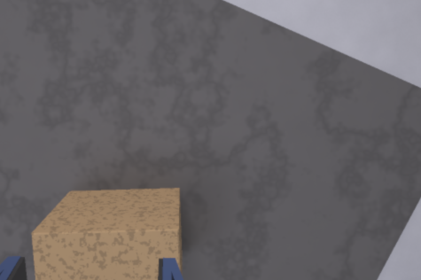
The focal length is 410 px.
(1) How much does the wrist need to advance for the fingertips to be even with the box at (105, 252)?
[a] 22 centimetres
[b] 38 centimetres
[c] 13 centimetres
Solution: c
